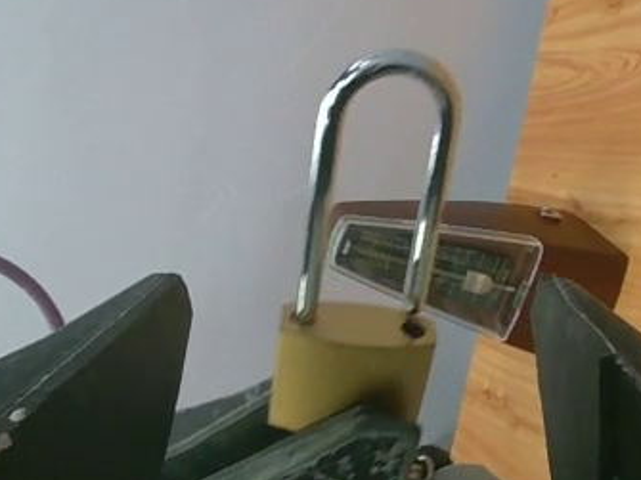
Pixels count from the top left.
Q1. Nearer to camera: pixel [464, 247], or pixel [492, 142]? Tell me briefly.
A1. That would be pixel [464, 247].

Q2. What's the z-distance of pixel [444, 326] from the camera? Tell me briefly.
A2. 79.6 cm or so.

Q3. What's the depth to pixel [270, 64]? Tell me briefly.
A3. Roughly 72.8 cm from the viewpoint.

Q4. how far pixel [492, 142] from pixel [444, 326]
Tell me briefly.
A4. ~18.5 cm

